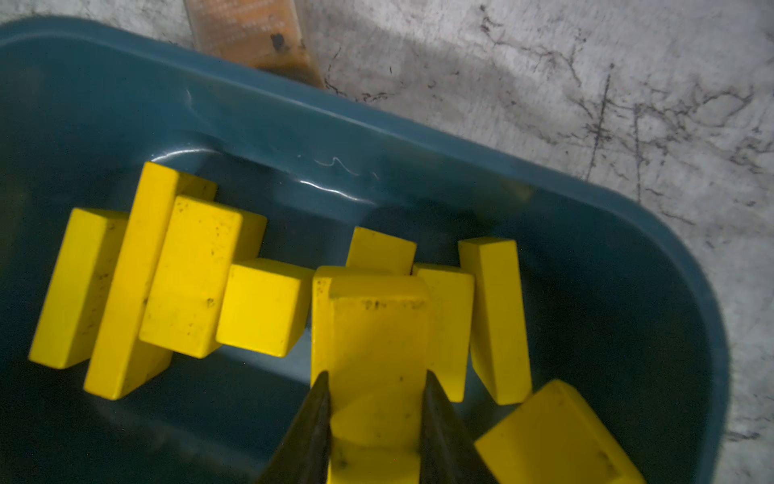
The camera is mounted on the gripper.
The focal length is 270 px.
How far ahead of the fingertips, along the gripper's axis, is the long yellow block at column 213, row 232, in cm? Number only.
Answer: 3.5
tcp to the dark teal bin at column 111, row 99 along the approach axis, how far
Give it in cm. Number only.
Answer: 4.5
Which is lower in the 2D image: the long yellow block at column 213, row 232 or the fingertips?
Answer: The fingertips.
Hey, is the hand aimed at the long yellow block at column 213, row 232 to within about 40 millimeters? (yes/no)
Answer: No.
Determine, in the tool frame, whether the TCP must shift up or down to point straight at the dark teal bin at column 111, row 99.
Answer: up
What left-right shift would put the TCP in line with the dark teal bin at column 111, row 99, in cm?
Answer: left: 9.8
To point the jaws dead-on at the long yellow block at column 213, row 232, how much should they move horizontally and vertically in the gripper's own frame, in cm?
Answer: left: 6.7; up: 4.0
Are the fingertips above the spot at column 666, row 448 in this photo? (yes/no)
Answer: Yes.
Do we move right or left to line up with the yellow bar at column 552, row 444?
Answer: right
